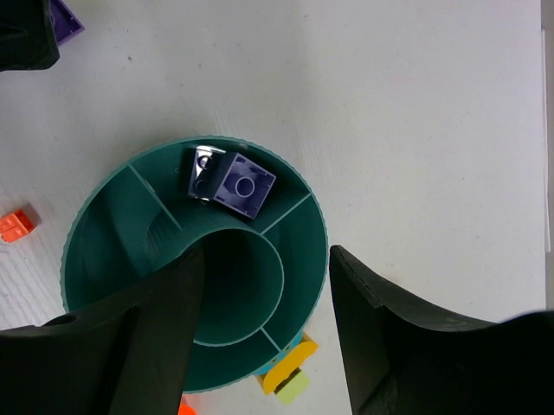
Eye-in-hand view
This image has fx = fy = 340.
Question: What's the z-distance of the yellow brick at <290, 363> from the camera, in centimetres? Answer "NOT_FOUND" if you can't see it.
Answer: 30.4

Question: the depth at point <144, 233>, in centimetres?
Answer: 23.6

Question: Give a pixel on the round teal dish, and its distance along the optical axis in centimetres. Answer "NOT_FOUND" if you can't see it.
Answer: <95, 216>, 21.1 cm

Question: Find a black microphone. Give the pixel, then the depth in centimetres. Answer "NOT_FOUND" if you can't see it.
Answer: NOT_FOUND

